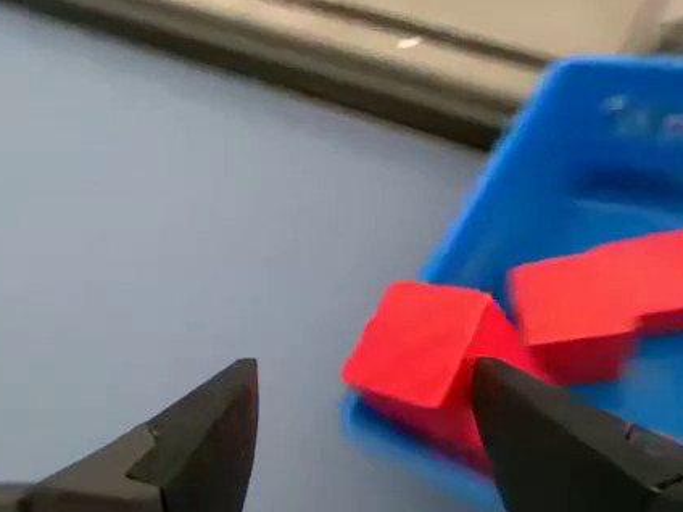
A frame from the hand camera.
Prompt: Looking at the image, how far left or right of the fingertips is the pink-red bar at (667,295)? In cm, please. Roughly is fine.
Response: 9 to the right

Prompt: Tell me how far the end effector's fingertips are from the pink-red cube at (429,342). In cm, please. Roughly is fine. Just the number.
Response: 2

Prompt: Estimate the distance between the camera and the pink-red bar at (667,295). In cm, please. Roughly is fine. Just the number.
Response: 15

